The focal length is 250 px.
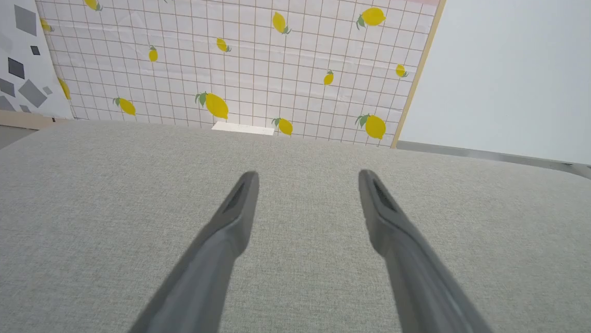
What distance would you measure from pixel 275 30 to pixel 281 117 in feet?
0.961

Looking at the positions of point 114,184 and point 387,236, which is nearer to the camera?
point 387,236

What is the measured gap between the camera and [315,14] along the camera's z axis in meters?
0.760

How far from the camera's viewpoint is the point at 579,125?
42.62 inches

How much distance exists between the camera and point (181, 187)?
0.300 meters

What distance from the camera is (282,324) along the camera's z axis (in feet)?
0.608

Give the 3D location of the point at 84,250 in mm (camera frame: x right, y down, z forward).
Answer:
(-184, 73, 218)

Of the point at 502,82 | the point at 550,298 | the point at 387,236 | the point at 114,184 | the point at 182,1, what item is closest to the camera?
the point at 387,236

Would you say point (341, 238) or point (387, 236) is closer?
point (387, 236)

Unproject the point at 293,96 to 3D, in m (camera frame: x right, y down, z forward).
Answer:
(-0.009, -0.253, 0.903)

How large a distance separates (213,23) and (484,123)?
117.8 centimetres

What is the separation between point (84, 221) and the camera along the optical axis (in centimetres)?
24.3

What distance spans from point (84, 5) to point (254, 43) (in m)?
0.547

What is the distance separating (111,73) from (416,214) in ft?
3.488

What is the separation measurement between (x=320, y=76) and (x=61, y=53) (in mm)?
906

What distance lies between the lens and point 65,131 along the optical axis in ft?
1.312

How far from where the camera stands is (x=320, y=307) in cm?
19.9

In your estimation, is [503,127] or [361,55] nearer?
[361,55]

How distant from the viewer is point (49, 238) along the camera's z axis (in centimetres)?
22.3

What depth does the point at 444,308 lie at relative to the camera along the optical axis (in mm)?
66

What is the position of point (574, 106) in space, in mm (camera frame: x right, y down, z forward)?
(1232, -265, 1037)

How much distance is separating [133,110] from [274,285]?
40.02 inches

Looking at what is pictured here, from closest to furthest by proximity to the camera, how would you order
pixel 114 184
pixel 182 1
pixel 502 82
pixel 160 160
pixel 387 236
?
pixel 387 236 < pixel 114 184 < pixel 160 160 < pixel 182 1 < pixel 502 82
